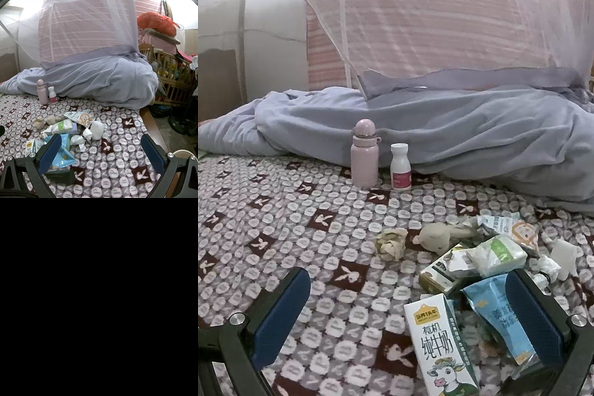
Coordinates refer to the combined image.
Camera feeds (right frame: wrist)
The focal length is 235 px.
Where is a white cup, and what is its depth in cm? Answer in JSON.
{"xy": [565, 257], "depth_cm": 29.9}
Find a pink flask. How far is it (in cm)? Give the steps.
Location: (363, 154)
Edge pixels: (349, 153), (379, 154)
Size in pixels = sqrt((379 - 349)^2 + (154 - 153)^2) = 30 px
True size: about 6.9 cm
Distance = focal length * true size / size in pixels = 235 * 6.9 / 30 = 54.0 cm
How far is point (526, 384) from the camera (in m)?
0.166
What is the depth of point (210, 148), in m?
0.783
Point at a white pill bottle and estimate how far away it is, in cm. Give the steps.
Location: (400, 167)
Edge pixels: (400, 143), (400, 189)
Size in pixels = 189 - 143 = 46 px
True size: about 10.9 cm
Distance = focal length * true size / size in pixels = 235 * 10.9 / 46 = 55.7 cm
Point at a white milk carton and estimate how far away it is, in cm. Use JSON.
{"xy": [444, 350], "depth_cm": 19.6}
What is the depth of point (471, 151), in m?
0.487
